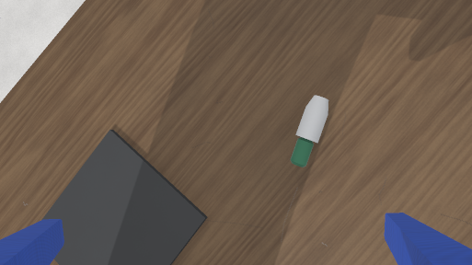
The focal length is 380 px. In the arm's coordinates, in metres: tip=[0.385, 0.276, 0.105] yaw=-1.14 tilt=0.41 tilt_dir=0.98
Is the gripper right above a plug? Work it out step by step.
Plug: at (310, 130)
Spot straight below the gripper: (272, 198)
Gap right in the picture ≈ 0.023 m
Gap up in the picture ≈ 0.035 m
Picture right, in the arm's axes = (cos(yaw), sin(yaw)) = (cos(-1.14), sin(-1.14)) = (0.418, -0.909)
Picture up, in the arm's axes = (-sin(yaw), cos(yaw)) = (0.909, 0.418)
Move = gap right × picture right + gap up × picture up = 0.023 × (0.418, -0.909) + 0.035 × (0.909, 0.418) = (0.041, -0.006) m
Target = tip + move = (0.385, 0.276) + (0.041, -0.006) = (0.426, 0.270) m
Distance to move = √(0.041² + (-0.006)²) = 0.041 m
Lined up (within 0.02 m)? 0.041 ≥ 0.02, so no
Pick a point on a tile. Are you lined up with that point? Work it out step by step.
Tile: at (121, 226)
Spot straight below the gripper: (272, 198)
Gap right in the picture ≈ -0.085 m
Gap up in the picture ≈ -0.014 m
Picture right, in the arm's axes = (cos(yaw), sin(yaw)) = (cos(-1.14), sin(-1.14)) = (0.418, -0.909)
Picture up, in the arm's axes = (-sin(yaw), cos(yaw)) = (0.909, 0.418)
Move = gap right × picture right + gap up × picture up = -0.085 × (0.418, -0.909) + (-0.014) × (0.909, 0.418) = (-0.048, 0.071) m
Target = tip + move = (0.385, 0.276) + (-0.048, 0.071) = (0.337, 0.347) m
Distance to move = √((-0.048)² + 0.071²) = 0.086 m
Lined up (within 0.02 m)? 0.086 ≥ 0.02, so no
